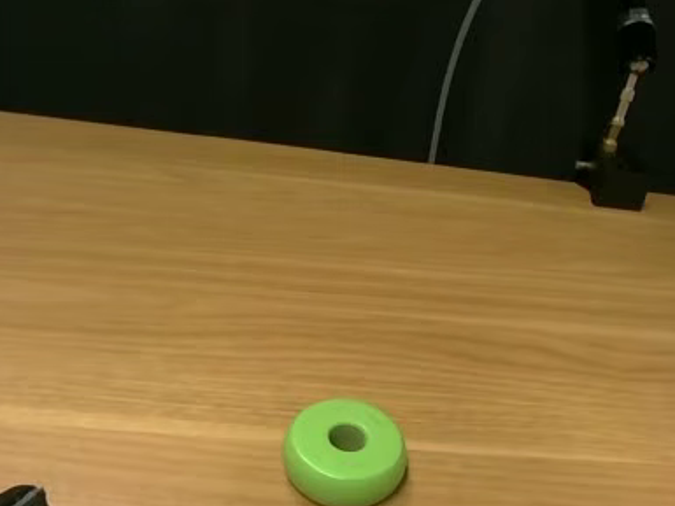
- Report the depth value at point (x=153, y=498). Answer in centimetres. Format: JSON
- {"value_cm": 27.1}
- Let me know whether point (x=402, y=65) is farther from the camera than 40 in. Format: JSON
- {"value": false}
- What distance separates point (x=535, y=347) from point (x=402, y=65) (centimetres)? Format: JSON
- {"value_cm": 33.9}
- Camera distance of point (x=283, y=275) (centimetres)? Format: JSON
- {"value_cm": 42.9}
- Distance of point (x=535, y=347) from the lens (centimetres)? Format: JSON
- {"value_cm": 39.3}
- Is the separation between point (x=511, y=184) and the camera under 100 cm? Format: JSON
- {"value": true}
